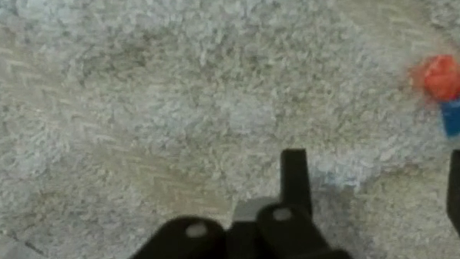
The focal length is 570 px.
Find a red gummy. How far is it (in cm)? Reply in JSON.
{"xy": [439, 75], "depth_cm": 18.5}
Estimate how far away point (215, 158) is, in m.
0.193
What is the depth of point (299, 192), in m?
0.138
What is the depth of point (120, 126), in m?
0.184
